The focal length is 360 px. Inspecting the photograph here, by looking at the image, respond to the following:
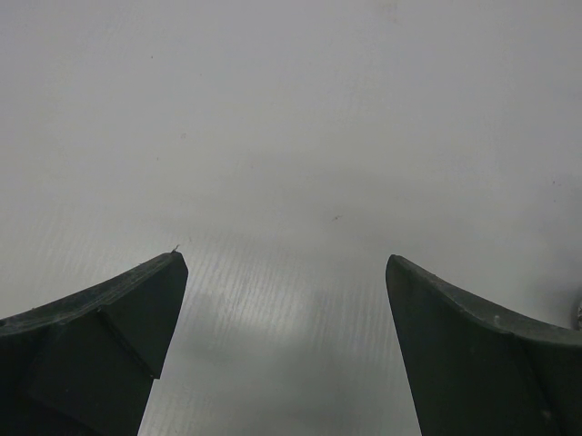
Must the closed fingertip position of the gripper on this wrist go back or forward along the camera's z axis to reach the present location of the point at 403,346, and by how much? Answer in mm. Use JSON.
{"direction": "back", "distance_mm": 26}

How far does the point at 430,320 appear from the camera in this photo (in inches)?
3.86

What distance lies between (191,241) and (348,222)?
107 mm

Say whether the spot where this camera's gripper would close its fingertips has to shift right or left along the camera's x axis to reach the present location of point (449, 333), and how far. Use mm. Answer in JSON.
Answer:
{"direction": "right", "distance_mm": 42}

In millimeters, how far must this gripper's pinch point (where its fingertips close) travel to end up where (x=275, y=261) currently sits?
86

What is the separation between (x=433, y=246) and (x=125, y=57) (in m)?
0.269

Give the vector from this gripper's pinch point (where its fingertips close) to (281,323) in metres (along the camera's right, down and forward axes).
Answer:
(-0.004, 0.048, 0.074)

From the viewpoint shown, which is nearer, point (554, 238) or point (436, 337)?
point (436, 337)

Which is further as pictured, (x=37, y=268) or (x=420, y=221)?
(x=420, y=221)

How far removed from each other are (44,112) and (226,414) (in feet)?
0.779

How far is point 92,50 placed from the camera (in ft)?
0.875

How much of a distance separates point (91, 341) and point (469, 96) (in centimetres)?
31.7

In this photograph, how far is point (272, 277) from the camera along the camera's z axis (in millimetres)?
231

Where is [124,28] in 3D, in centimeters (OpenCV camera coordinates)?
(-13.4, -15.1, 27.6)

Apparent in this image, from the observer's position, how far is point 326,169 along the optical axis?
10.20 inches

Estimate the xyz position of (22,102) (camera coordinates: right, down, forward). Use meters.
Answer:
(-0.192, -0.084, 0.248)

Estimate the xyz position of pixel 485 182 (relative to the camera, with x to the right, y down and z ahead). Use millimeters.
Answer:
(146, -30, 272)

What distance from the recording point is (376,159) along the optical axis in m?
0.267

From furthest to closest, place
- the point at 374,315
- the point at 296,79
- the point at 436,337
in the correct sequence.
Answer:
the point at 296,79
the point at 374,315
the point at 436,337

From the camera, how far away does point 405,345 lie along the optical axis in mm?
121

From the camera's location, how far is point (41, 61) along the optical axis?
0.850ft

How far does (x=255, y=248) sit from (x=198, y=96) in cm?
12.4

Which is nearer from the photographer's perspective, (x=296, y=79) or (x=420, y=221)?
(x=420, y=221)

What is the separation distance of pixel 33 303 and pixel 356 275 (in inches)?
7.88

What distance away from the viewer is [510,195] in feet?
0.890

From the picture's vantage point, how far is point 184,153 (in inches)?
9.84

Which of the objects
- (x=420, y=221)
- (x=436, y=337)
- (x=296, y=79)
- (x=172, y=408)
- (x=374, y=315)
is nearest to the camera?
(x=436, y=337)
